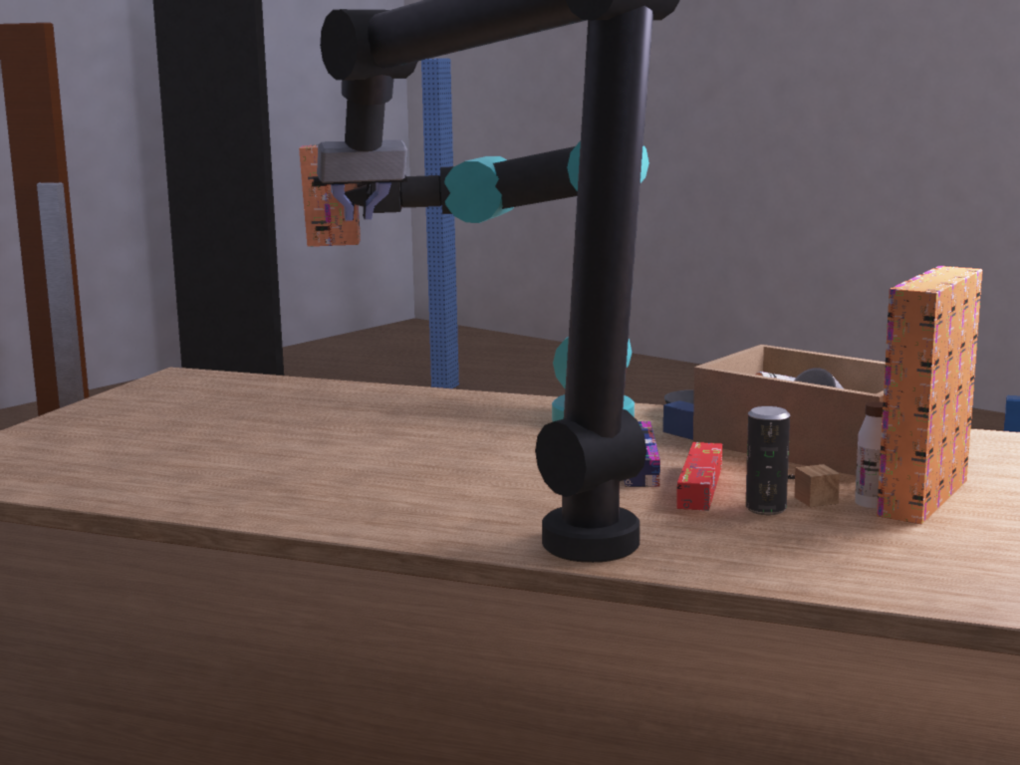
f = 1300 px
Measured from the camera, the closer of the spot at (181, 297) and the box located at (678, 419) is the box located at (678, 419).
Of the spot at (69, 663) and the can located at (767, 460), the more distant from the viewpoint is the spot at (69, 663).
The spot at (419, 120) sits 5.9 metres from the camera.
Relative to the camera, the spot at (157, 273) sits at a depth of 5.1 metres.
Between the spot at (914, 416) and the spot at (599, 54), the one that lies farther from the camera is the spot at (914, 416).
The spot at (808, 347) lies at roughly 4.8 metres from the camera.
